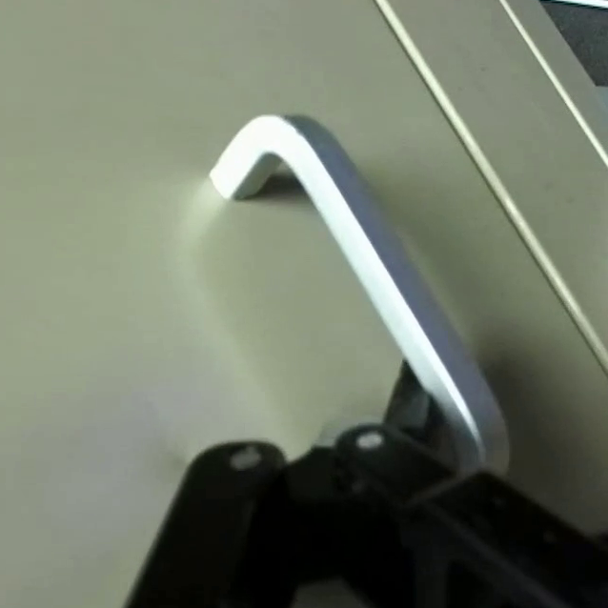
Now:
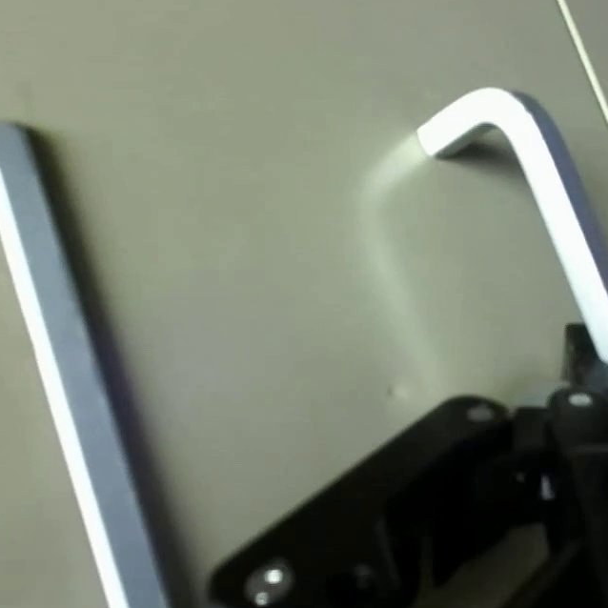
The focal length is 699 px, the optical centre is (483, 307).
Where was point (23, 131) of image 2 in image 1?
out of view
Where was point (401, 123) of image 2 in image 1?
[195, 168]
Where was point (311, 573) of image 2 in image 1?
on the gripper
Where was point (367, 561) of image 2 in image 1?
on the gripper
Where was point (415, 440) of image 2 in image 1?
on the gripper
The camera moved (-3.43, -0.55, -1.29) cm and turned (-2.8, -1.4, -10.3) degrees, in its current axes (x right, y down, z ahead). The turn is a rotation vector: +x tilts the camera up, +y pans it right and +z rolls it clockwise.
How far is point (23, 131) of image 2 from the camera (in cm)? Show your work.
Match in image 1: out of view, so can't triangulate
Depth by eye ≈ 11.3 cm
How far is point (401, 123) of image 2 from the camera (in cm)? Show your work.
Match in image 1: (195, 168)
Lens distortion: small
Corrected for the turn = (195, 168) rotated by (2.8, 1.4, 10.3) degrees = (244, 86)
Disparity in x = 244 - 401 = -157 px
Pixels from centre = 244 - 483 = -239 px
Depth = (focal length * move right - pixels from centre * move ahead) / disparity = (699 * (-3.43) - (-239) * (-1.29)) / (-157) = (-2397.57 - 308.31) / (-157) = -2705.88 / (-157) = 17.2 cm
